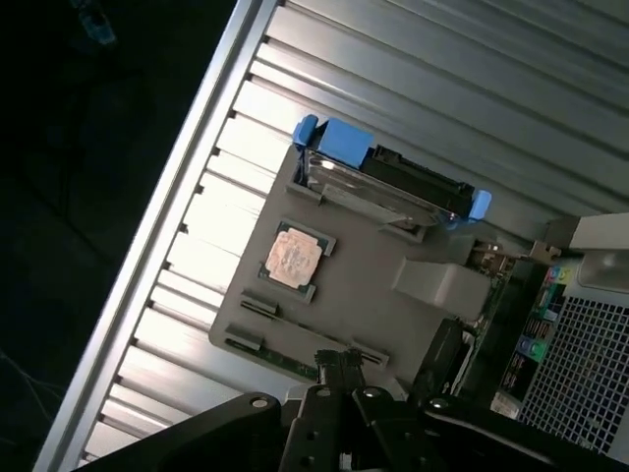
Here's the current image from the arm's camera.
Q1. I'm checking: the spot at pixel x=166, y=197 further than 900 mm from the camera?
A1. no

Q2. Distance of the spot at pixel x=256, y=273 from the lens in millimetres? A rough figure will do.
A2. The camera is separated from the spot at pixel x=256, y=273 by 352 mm.

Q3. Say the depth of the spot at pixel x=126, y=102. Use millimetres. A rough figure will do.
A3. The camera is separated from the spot at pixel x=126, y=102 by 1146 mm.

